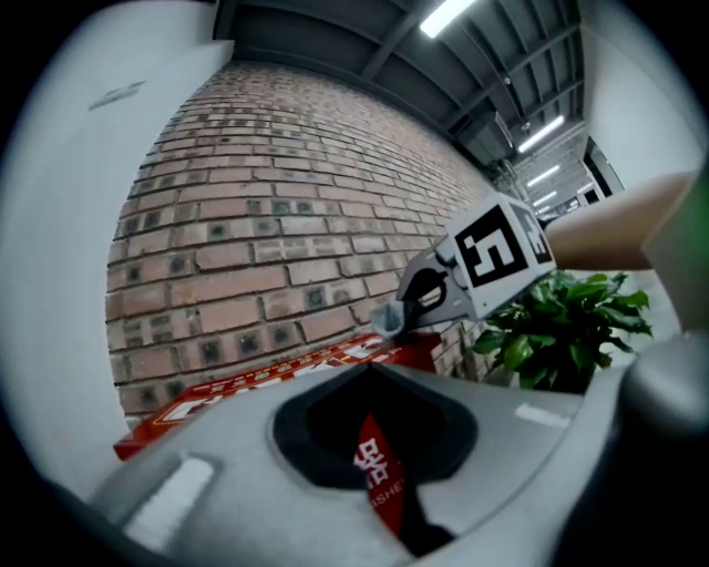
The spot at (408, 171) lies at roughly 0.763 m from the camera.
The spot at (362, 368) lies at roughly 0.098 m from the camera.
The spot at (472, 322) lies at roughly 0.620 m from the camera.
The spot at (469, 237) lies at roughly 0.123 m from the camera.
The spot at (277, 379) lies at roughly 0.189 m from the camera.
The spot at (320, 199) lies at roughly 0.438 m from the camera.
